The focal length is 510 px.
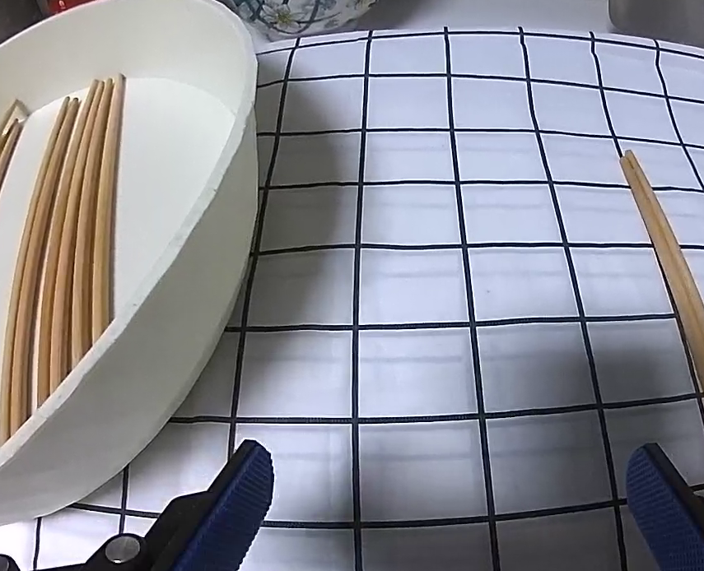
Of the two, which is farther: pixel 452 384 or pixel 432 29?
pixel 432 29

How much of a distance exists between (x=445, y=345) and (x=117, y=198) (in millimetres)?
170

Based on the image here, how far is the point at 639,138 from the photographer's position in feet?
0.821

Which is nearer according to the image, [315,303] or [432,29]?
[315,303]

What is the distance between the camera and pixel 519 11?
34.1 cm

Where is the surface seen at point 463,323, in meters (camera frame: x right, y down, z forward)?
(0.045, 0.015, 0.200)

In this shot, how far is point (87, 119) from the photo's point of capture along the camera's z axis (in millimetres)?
262

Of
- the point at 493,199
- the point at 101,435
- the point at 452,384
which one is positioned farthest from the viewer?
the point at 493,199

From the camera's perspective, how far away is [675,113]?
0.840ft

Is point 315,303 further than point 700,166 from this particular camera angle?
No

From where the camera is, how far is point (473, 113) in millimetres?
264

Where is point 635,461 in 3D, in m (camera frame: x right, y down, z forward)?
(0.064, 0.041, 0.098)

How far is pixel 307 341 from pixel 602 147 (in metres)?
0.189

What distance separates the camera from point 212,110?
251 millimetres

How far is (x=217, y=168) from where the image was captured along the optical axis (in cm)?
14.5

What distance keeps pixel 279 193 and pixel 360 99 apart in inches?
2.94

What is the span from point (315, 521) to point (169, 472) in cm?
6.1

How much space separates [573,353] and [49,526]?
0.763 feet

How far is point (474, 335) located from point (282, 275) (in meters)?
0.087

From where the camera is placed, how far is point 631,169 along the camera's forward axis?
0.234 meters

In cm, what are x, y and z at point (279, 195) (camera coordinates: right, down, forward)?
(-3.7, -4.4, 24.6)

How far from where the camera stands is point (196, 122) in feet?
0.815

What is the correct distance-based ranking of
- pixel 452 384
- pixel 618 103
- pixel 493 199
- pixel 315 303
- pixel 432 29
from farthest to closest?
1. pixel 432 29
2. pixel 618 103
3. pixel 493 199
4. pixel 315 303
5. pixel 452 384
